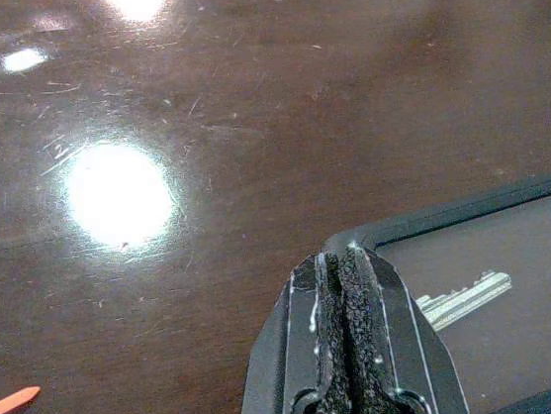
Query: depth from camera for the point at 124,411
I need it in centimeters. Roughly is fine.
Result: It's roughly 9 centimeters from the lens.
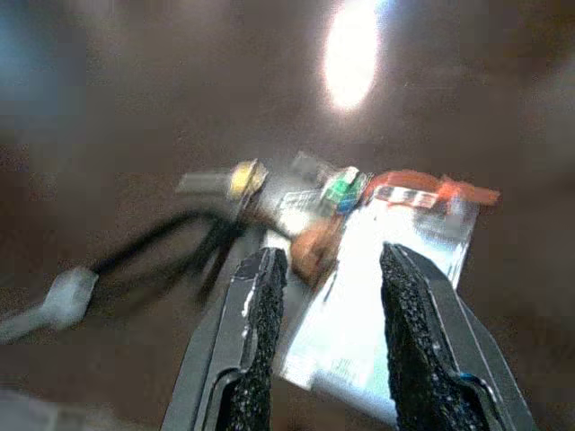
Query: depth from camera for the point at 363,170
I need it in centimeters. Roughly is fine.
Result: It's roughly 20 centimeters from the lens.
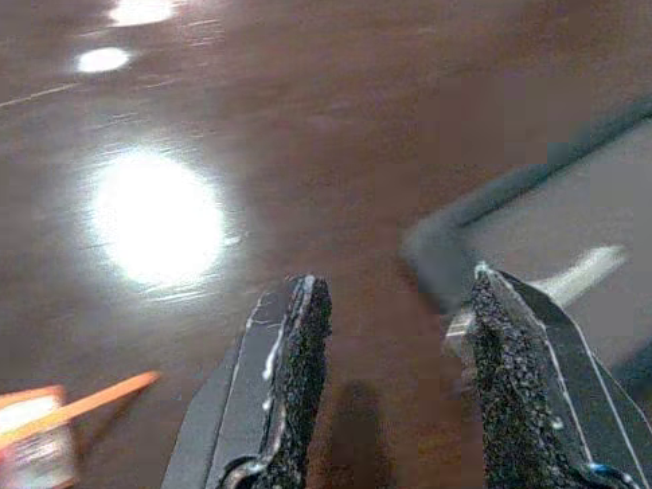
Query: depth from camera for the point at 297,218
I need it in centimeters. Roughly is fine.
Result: It's roughly 15 centimeters from the lens.
